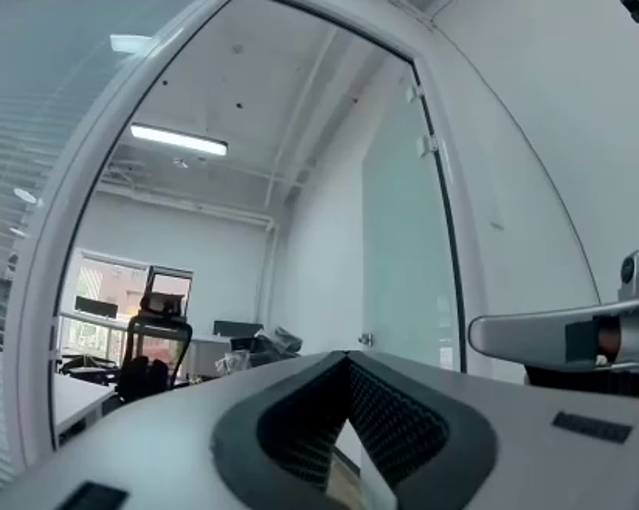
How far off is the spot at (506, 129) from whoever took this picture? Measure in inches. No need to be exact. 29
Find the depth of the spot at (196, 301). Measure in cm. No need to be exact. 388
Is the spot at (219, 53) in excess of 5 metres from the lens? No
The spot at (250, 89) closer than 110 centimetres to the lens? No
